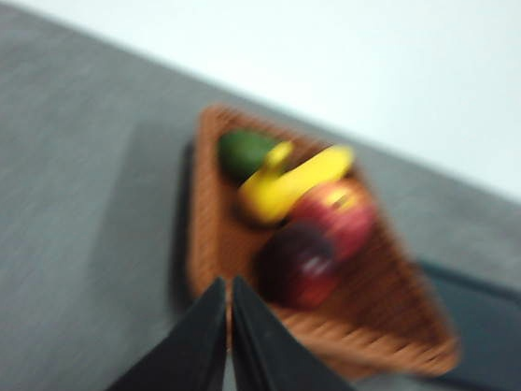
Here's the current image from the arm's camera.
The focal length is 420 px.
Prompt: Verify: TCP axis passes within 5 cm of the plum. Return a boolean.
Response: false

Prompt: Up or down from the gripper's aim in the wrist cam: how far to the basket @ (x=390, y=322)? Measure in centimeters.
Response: down 14.3

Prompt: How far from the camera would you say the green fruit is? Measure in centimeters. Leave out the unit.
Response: 43.2

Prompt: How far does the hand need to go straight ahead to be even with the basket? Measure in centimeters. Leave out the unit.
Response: 16.9

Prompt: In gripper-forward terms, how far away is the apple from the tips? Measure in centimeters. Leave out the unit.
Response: 21.9

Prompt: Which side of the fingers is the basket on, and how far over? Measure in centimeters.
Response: right 12.4

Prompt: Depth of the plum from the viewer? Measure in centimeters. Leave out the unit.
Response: 29.6

